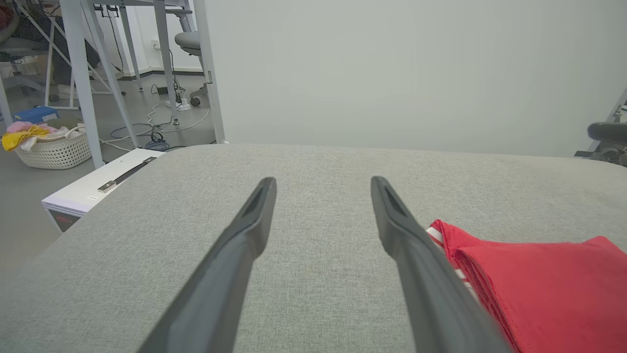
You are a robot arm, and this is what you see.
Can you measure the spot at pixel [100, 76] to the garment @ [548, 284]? 291.1cm.
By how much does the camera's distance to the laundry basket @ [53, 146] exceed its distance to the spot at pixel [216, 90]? 27.6cm.
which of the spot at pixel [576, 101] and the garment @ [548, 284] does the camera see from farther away The spot at pixel [576, 101].
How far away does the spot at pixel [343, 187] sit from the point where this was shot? 35.5cm.
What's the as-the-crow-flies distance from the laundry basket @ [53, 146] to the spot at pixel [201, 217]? 119.0cm.
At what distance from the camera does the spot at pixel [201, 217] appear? 30.0cm.
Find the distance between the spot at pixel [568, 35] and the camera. 56.2cm.
